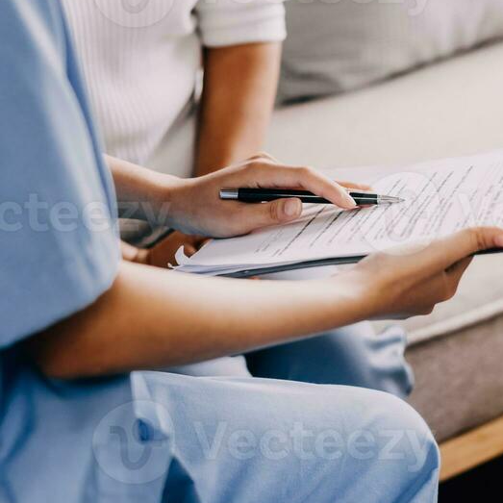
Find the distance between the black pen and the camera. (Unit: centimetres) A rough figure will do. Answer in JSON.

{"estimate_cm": 110}

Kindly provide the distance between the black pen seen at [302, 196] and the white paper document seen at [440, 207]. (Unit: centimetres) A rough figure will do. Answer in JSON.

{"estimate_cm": 10}

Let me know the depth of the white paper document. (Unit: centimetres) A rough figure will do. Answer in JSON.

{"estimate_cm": 107}

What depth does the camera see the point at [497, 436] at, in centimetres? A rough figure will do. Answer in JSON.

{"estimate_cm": 137}

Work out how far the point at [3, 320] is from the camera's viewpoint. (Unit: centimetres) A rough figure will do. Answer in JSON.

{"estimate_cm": 86}

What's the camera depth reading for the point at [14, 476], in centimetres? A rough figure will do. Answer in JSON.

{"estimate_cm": 89}

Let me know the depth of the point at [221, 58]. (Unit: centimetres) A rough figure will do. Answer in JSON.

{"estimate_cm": 151}

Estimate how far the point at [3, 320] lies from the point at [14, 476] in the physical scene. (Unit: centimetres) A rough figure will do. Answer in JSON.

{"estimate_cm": 9}

